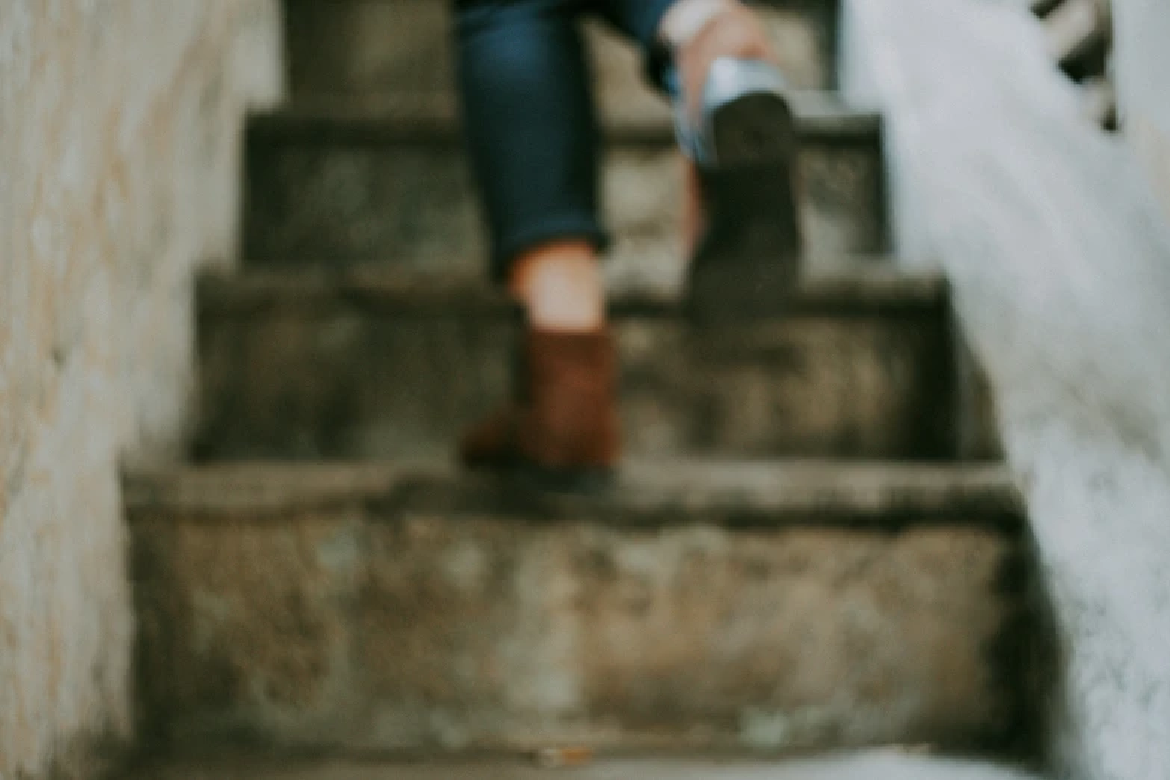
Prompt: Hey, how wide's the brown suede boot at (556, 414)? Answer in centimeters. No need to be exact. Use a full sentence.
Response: To fit around the brown suede boot at (556, 414), the fingers should spread 10 centimeters.

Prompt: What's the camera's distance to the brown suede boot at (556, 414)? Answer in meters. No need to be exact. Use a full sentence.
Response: The brown suede boot at (556, 414) sits 1.42 meters from the camera.

